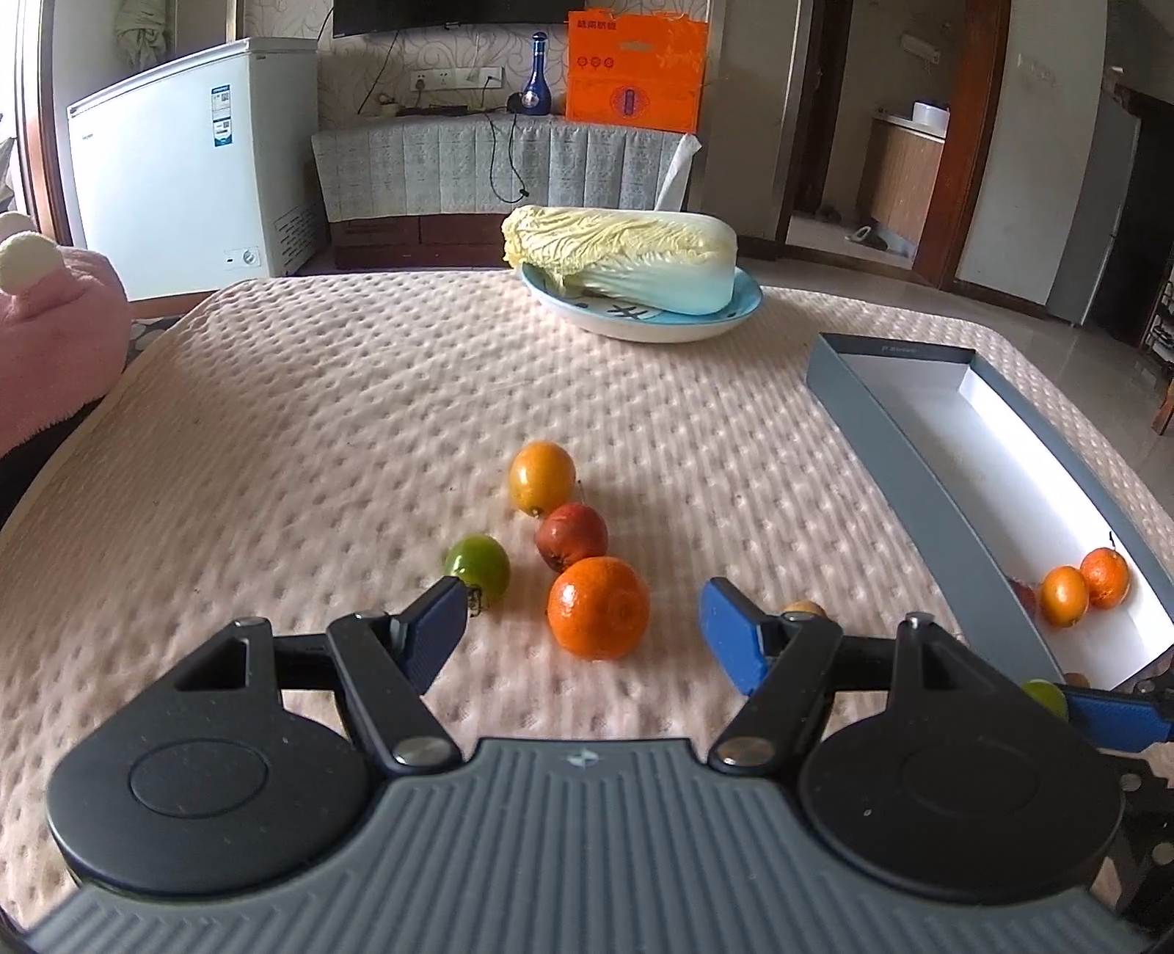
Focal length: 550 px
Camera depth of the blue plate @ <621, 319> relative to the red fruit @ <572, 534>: farther.
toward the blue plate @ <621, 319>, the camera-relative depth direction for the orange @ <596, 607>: farther
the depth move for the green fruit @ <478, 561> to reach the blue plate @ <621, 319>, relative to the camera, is farther
